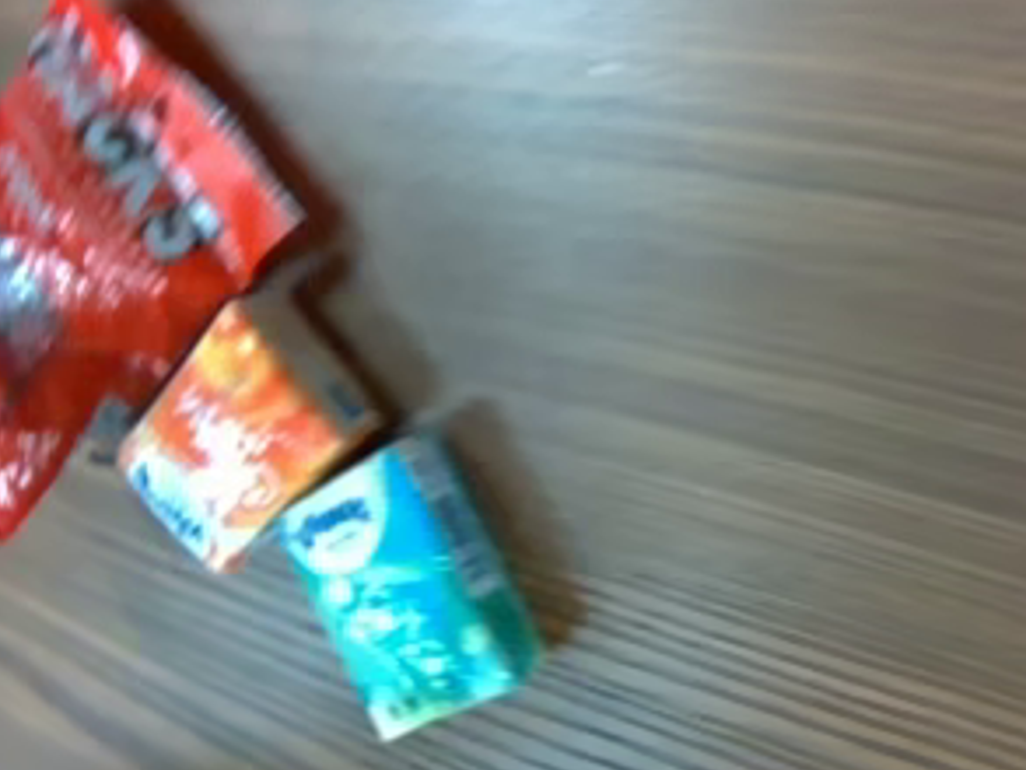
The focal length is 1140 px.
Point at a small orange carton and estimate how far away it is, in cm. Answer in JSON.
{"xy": [257, 418], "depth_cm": 31.8}
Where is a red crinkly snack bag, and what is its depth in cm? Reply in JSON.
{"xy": [117, 211], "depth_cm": 32.4}
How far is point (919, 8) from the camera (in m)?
0.241
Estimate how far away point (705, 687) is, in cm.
30.5
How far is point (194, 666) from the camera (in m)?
0.401
